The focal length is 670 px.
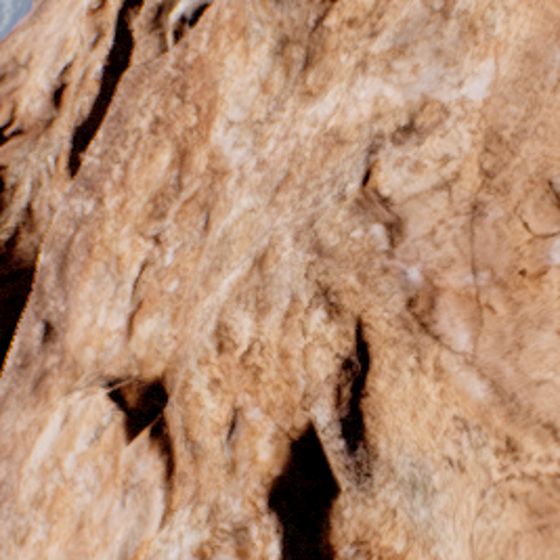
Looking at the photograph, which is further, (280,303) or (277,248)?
(277,248)

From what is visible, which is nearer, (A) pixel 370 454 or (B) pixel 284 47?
(A) pixel 370 454

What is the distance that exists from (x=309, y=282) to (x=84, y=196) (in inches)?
817

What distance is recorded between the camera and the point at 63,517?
24.5 m

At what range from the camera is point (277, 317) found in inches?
722

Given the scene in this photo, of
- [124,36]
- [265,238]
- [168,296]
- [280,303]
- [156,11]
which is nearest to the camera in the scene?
[280,303]

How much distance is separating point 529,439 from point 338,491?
6422 mm

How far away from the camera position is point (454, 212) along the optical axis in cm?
1667

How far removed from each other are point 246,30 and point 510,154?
18.4m

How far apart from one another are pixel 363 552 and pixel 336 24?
20278 mm

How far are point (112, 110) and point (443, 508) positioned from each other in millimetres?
29323

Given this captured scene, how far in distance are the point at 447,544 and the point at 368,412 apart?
3752mm

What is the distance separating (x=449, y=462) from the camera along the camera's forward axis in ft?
43.6

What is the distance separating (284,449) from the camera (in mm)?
16899

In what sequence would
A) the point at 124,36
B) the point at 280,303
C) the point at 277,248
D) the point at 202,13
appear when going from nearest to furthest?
the point at 280,303
the point at 277,248
the point at 202,13
the point at 124,36

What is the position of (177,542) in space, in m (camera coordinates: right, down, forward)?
(-2.56, 6.92, 18.12)

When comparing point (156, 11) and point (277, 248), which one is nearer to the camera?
point (277, 248)

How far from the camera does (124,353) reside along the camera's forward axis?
28.7 m

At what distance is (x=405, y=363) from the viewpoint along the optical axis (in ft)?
50.2

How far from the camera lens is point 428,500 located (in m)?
14.0

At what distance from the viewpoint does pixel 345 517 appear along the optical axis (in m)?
16.1

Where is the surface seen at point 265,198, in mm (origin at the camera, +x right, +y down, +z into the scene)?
(-316, -2823, 24805)

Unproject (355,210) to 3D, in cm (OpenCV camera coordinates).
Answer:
(215, -185, 1849)
